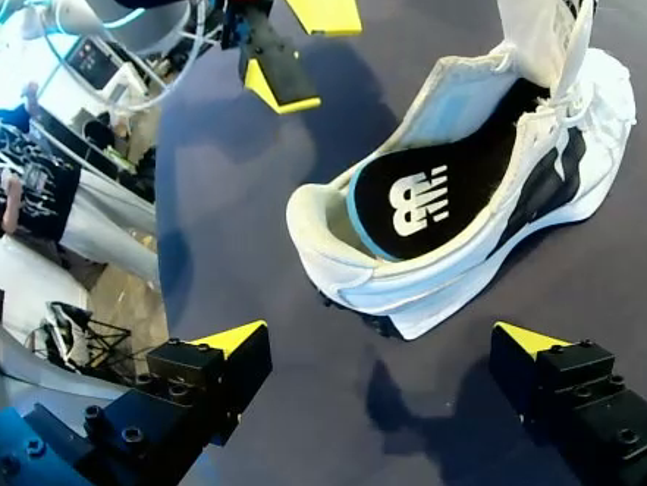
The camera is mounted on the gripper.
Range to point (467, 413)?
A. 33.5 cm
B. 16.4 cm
B
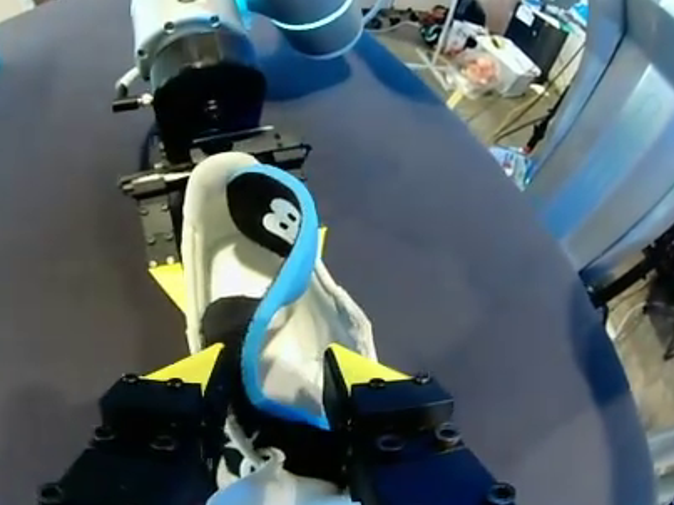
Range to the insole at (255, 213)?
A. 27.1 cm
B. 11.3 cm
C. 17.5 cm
C
